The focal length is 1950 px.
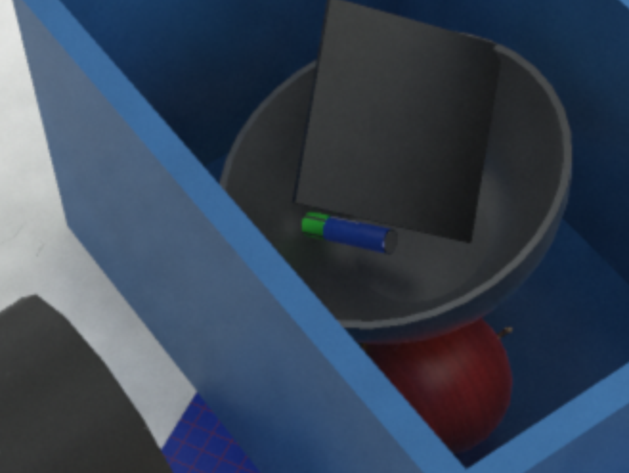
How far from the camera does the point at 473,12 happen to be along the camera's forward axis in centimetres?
88.3

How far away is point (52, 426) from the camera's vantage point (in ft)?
1.828

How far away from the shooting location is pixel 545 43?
33.04 inches

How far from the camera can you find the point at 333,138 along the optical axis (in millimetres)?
770

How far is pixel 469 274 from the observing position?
811 mm

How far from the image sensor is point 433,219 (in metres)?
0.792

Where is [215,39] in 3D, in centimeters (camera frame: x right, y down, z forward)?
(-4.5, -8.9, 88.0)

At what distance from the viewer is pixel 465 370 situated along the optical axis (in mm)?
798

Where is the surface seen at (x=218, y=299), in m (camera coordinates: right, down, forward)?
(-0.037, 0.025, 0.761)

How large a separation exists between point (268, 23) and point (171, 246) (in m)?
0.158

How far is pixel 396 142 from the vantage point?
0.784 meters

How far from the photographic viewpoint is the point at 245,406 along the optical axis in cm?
81.0

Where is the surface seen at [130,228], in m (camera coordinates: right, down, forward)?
(-0.078, -0.003, 0.824)
